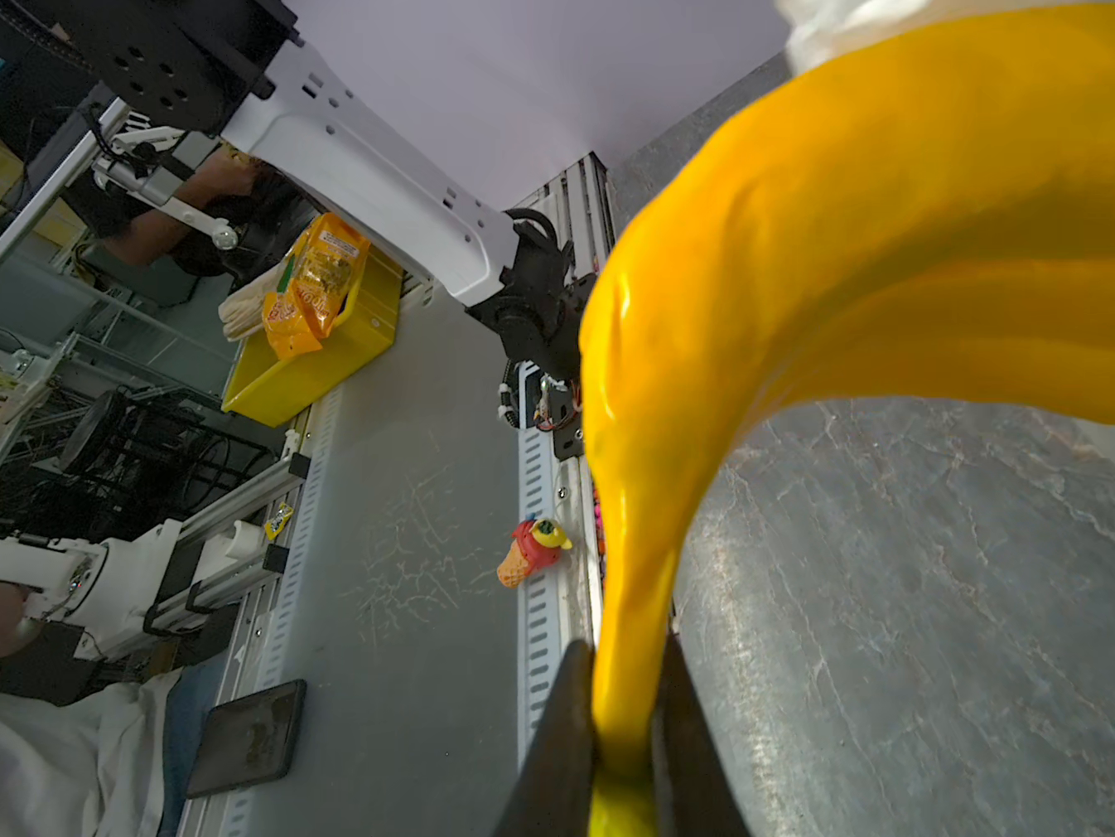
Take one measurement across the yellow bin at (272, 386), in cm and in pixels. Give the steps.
Real span ≈ 30.6 cm
Opposite edges: (225, 410), (401, 282)
Span in the image = sqrt((401 - 225)^2 + (410 - 282)^2) = 218 px
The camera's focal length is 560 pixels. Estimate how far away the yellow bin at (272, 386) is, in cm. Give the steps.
Distance from the camera = focal length * real span / span in the image = 560 * 30.6 / 218 = 78.6 cm
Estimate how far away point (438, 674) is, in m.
0.485
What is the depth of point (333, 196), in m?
0.356
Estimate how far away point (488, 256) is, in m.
0.408
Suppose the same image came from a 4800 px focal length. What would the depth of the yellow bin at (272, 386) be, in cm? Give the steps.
Distance from the camera = focal length * real span / span in the image = 4800 * 30.6 / 218 = 673.8 cm
